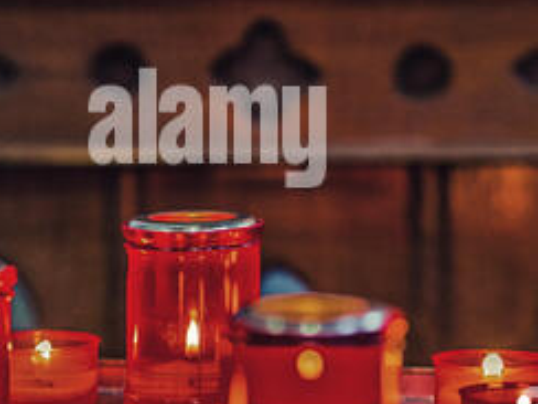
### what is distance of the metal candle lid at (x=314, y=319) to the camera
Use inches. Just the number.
28.6

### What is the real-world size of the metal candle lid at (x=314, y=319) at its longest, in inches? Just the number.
2.4

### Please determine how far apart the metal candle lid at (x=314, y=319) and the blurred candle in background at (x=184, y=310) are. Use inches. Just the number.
6.2

